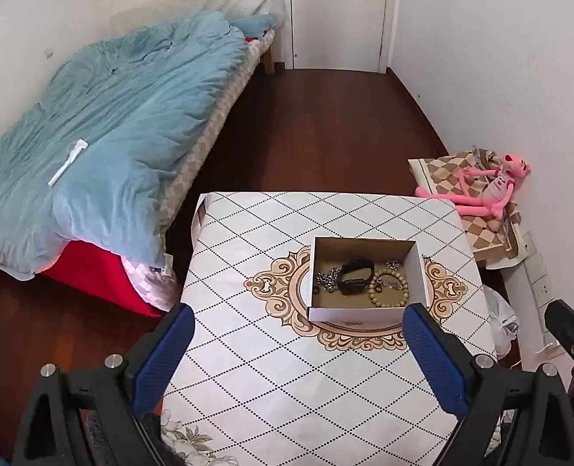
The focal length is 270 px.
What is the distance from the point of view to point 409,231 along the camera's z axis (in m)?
0.506

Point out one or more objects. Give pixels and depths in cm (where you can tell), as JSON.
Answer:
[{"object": "silver chain", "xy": [327, 281]}, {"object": "diamond-patterned cloth", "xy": [295, 390], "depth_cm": 35.0}, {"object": "black wristband", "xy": [354, 277], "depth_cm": 45.3}, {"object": "open white cardboard box", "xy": [362, 314], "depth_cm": 36.9}, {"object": "pink plush toy", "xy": [486, 190], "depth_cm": 76.2}, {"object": "beaded bracelet", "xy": [387, 291]}]

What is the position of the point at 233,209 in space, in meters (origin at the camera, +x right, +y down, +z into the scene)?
(-0.114, -0.050, 0.561)

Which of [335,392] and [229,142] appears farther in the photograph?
[229,142]

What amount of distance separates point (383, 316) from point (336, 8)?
233.6 cm

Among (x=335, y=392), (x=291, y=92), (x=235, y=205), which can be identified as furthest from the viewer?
(x=291, y=92)

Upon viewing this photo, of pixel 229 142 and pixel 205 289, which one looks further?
pixel 229 142

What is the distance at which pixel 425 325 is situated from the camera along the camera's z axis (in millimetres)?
90

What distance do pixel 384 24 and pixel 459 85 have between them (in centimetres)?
123.4

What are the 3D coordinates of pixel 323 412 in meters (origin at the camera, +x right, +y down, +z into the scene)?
(0.052, 0.265, 0.327)

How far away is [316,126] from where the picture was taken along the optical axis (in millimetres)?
1516

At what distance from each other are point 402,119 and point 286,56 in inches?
48.07

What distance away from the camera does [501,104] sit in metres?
0.704

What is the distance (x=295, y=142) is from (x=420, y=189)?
0.795 metres

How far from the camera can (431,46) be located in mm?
1170

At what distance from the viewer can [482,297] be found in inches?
15.98

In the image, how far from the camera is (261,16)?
1458 mm

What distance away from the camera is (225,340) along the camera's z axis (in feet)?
1.312
